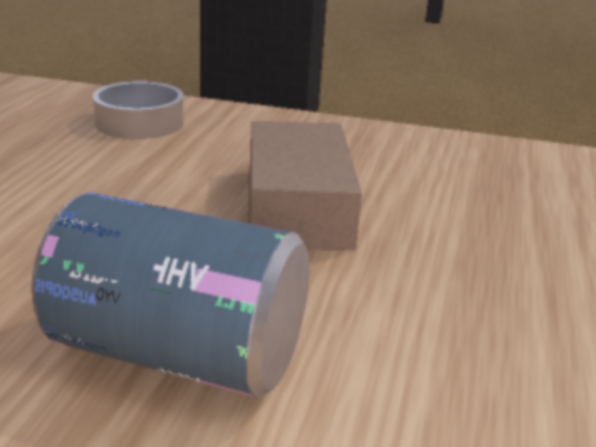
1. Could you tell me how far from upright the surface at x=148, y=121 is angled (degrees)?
0
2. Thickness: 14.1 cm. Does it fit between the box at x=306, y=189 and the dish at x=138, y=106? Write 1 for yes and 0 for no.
0
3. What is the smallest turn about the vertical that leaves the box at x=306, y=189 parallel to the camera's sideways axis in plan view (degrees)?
87
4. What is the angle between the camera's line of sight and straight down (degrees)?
63
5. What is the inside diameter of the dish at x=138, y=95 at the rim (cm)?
6.7
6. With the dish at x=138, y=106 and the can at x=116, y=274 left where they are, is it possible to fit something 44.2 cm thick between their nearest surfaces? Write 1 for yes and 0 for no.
0
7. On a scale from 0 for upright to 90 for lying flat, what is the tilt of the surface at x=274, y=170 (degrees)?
90
